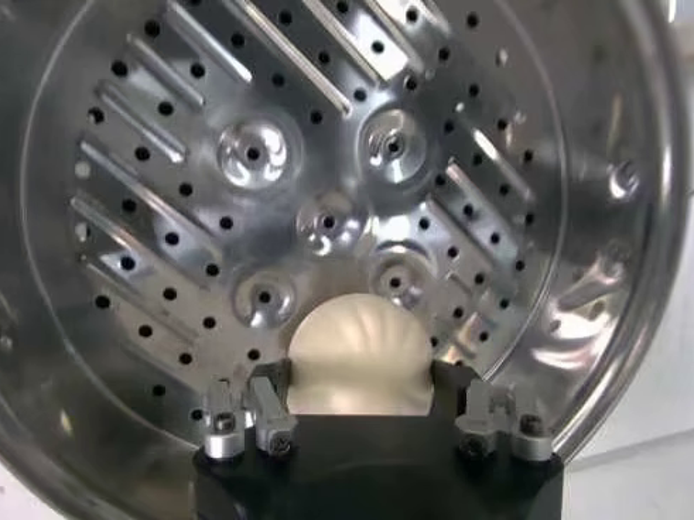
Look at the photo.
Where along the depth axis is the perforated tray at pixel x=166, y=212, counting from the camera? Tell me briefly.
Around 0.218 m.
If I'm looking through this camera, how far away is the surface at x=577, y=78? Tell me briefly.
Around 0.235 m.
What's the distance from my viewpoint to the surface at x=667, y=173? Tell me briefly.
Estimated at 0.203 m.
